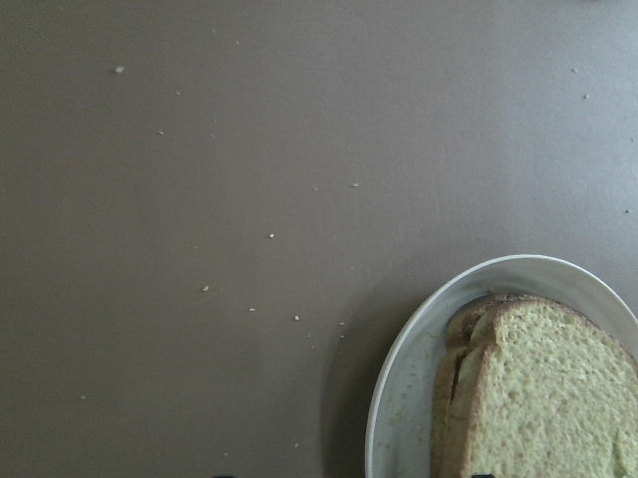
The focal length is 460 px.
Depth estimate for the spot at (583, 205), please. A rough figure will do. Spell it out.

twenty-nine centimetres

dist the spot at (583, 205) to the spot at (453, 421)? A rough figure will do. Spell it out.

seventeen centimetres

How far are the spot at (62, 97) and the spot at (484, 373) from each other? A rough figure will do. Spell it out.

twenty-three centimetres

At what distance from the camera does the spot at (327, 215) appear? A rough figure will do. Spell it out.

twenty-four centimetres

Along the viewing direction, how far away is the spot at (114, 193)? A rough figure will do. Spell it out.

twenty-one centimetres

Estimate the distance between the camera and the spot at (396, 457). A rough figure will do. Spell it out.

twenty-two centimetres

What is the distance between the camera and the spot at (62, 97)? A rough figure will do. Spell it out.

twenty centimetres

